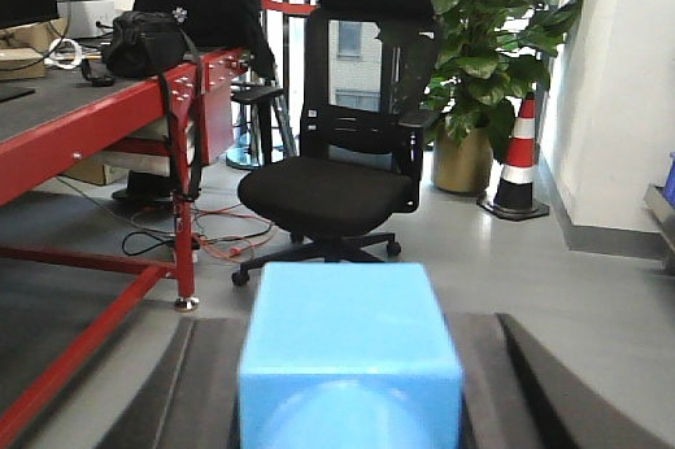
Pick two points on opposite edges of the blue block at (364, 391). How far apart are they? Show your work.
Physical size ~ 2.8 cm
Edge pixels: (238, 391), (462, 391)
Size in pixels = 462 - 238 = 224 px
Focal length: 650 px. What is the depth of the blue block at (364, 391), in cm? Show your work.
Depth = focal length * physical size / size in pixels = 650 * 2.8 / 224 = 8.1 cm
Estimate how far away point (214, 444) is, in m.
0.079
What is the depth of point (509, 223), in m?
2.628
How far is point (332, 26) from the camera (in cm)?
214.2
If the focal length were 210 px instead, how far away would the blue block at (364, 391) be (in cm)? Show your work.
Depth = focal length * physical size / size in pixels = 210 * 2.8 / 224 = 2.6 cm
